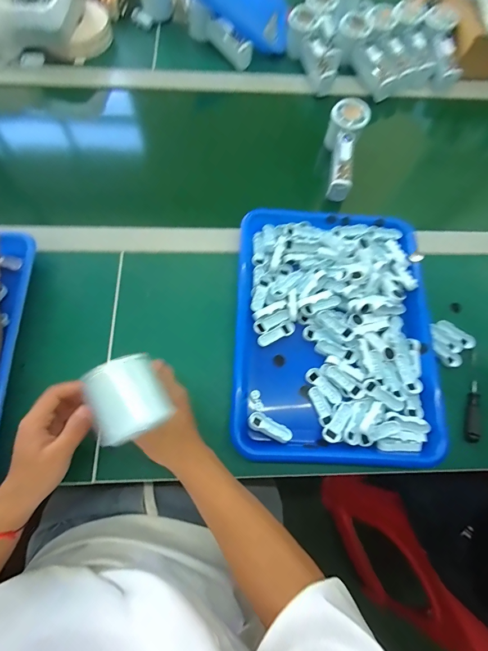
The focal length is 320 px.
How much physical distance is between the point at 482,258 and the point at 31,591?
2.154ft

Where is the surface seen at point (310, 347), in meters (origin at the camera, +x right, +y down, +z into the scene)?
(0.088, 0.029, 0.429)

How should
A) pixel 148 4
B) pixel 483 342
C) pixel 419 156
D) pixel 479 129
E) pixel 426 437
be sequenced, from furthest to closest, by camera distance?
pixel 419 156
pixel 479 129
pixel 148 4
pixel 483 342
pixel 426 437

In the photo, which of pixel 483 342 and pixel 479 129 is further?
pixel 479 129

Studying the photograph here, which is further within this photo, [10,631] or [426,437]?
[426,437]

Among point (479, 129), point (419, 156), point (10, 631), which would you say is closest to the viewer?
point (10, 631)

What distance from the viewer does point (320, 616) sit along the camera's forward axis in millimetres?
260

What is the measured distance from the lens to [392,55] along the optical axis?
565 millimetres

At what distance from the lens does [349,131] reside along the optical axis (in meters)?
0.500

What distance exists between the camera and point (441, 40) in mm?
582

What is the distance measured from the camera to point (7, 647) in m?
0.239

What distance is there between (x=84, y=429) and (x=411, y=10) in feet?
2.820

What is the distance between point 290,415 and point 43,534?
367 mm

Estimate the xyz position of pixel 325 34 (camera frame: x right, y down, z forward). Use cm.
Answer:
(14.7, -52.4, 58.2)

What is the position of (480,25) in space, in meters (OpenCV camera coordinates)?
(0.398, -0.505, 0.544)

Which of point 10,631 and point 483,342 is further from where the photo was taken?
point 483,342

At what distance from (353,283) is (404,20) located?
53.9cm

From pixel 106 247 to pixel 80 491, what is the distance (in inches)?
13.58

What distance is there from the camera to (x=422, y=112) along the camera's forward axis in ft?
2.147

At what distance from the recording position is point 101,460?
365 mm

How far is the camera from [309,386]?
0.404 metres

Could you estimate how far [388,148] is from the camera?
4.016 feet

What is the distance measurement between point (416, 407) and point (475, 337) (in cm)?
14.8
